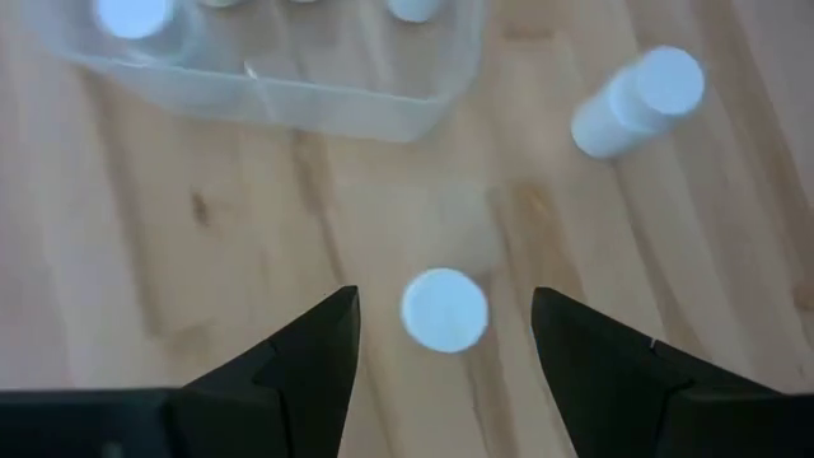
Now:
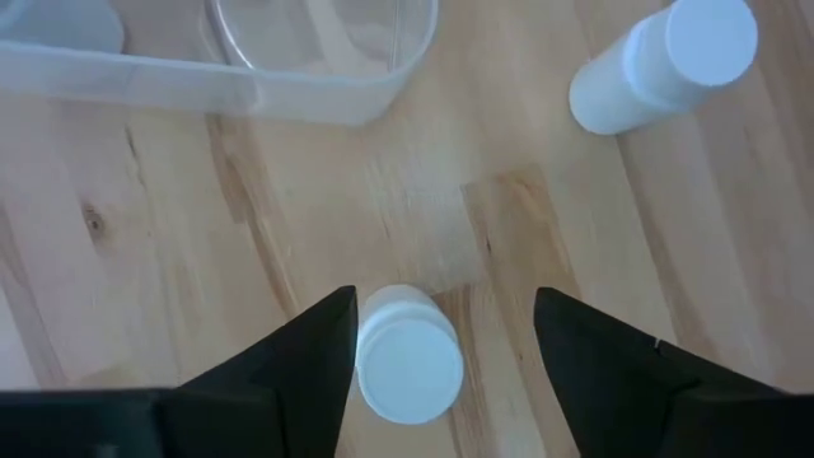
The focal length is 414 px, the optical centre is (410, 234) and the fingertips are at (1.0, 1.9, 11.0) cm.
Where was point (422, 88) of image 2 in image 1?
[459, 117]
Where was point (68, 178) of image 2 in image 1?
[184, 174]
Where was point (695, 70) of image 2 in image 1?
[661, 104]
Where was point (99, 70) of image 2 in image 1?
[217, 87]
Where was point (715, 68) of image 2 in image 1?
[673, 101]
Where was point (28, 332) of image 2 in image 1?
[143, 291]
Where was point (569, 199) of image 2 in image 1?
[572, 207]
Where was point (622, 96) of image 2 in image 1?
[611, 124]
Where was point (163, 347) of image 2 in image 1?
[244, 309]
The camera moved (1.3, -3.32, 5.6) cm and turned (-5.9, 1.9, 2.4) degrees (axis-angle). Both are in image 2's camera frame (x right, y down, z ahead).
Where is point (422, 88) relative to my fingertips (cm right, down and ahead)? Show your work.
Match in image 1: (459, 117)
Lens distortion: small
Without the rotation = (459, 117) rotated by (5.9, -1.9, -2.4) degrees = (441, 68)
Shift in y = 68 - 88 = -20 px
Pixels from centre = 68 - 234 = -166 px
Depth = (focal length × move down - pixels from centre × move ahead) / shift = (414 × (-3.32) - (-166) × 5.6) / (-20) = (-1374.48 - (-929.6)) / (-20) = -444.88 / (-20) = 22.2 cm
Right of the camera = (x - centre x) × depth / focal length = (422 - 410) × 22.2 / 414 = 0.6 cm
Down from the camera = (y - centre y) × depth / focal length = (88 - 234) × 22.2 / 414 = -7.8 cm
Offset = (right, down, depth) - fingertips = (0.6, -7.8, 22.2) - (1.0, 1.9, 11.0) = (-0.4, -9.7, 11.2) cm
Between the fingers? no
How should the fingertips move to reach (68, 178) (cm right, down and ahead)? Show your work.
Match in image 1: (184, 174)
Lens distortion: small
Without the rotation = (184, 174) rotated by (5.9, -1.9, -2.4) degrees = (158, 138)
Shift in x = 158 - 68 = 90 px
Pixels from centre = 158 - 410 = -252 px
Depth = (focal length × move right - pixels from centre × move ahead) / shift = (414 × 1.3 - (-252) × 5.6) / 90 = (538.2 - (-1411.2)) / 90 = 1949.4 / 90 = 21.7 cm
Right of the camera ≈ -18.2 cm
Down from the camera ≈ -2.9 cm
Offset = (right, down, depth) - fingertips = (-18.2, -2.9, 21.7) - (1.0, 1.9, 11.0) = (-19.2, -4.8, 10.7) cm
Between the fingers? no
